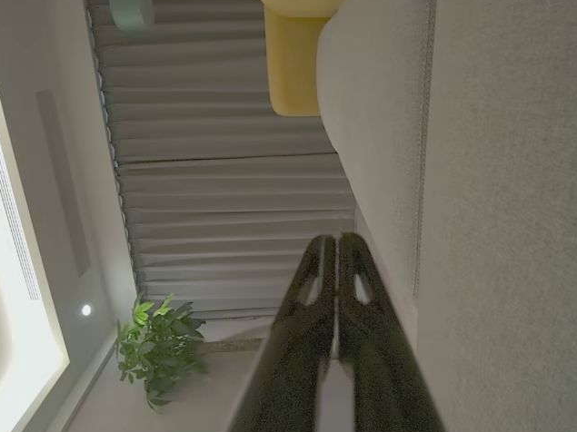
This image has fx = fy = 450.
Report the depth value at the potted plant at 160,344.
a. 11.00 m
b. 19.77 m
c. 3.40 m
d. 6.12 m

c

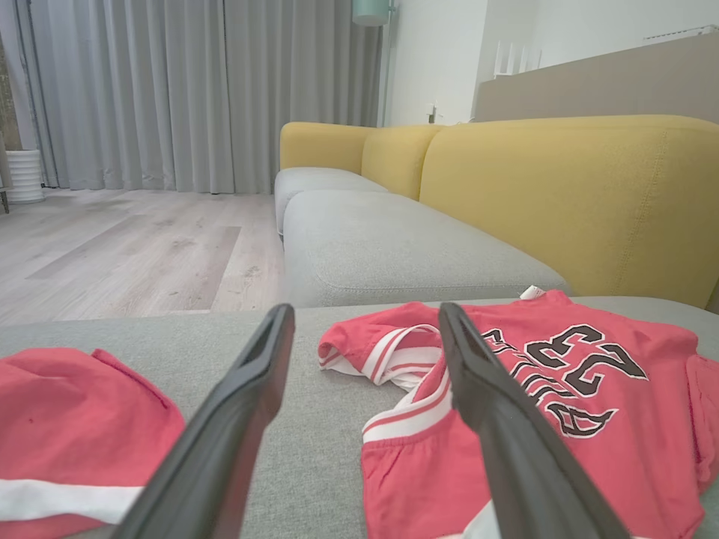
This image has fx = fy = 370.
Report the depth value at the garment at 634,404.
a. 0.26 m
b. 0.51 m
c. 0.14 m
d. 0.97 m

a

